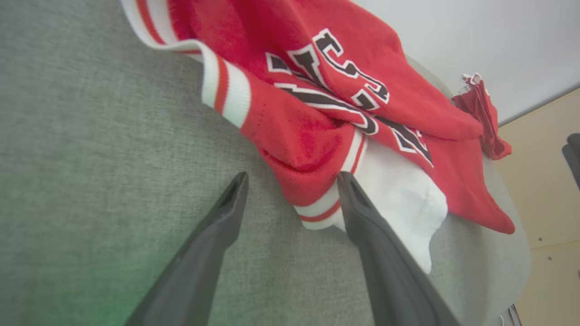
In terms of depth, which comes first from the camera: point x=104, y=149 or point x=163, y=63?
point x=104, y=149
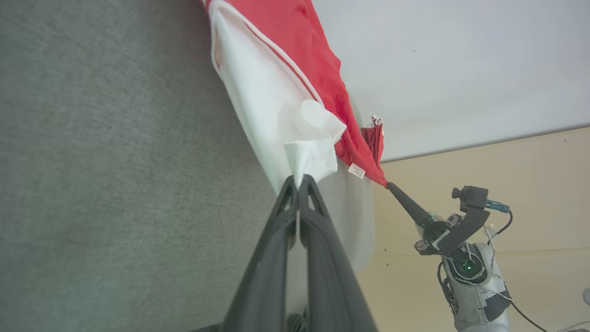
In terms of depth, which comes first from the camera: point x=393, y=112 or point x=241, y=216?
point x=241, y=216
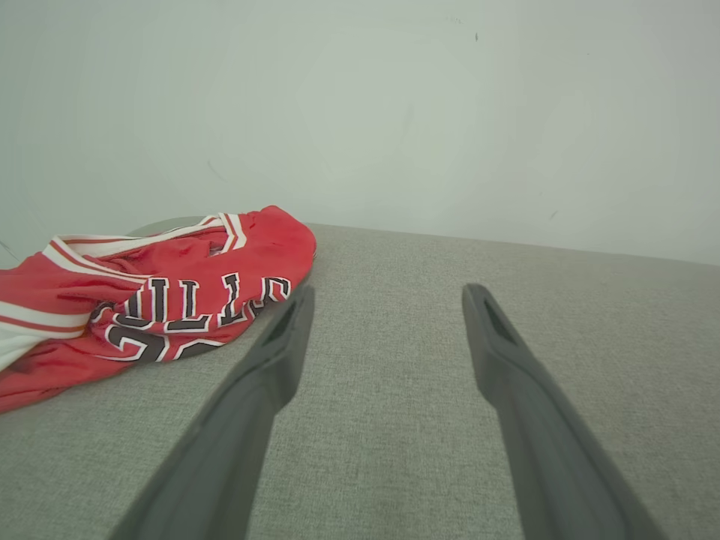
In terms of depth, which comes first from the camera: point x=4, y=248 or point x=715, y=46?
point x=715, y=46
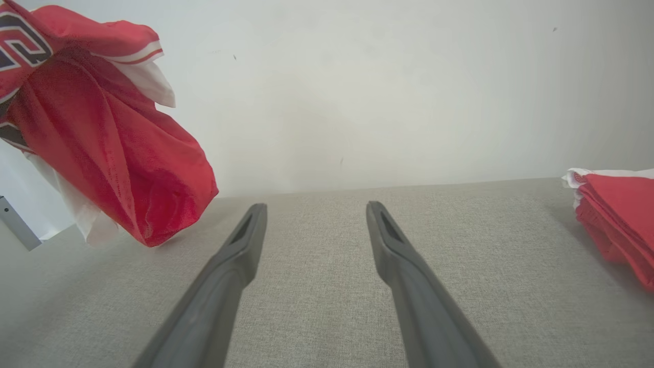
In terms of depth, which comes first from the camera: point x=569, y=224 or point x=578, y=57?
point x=569, y=224
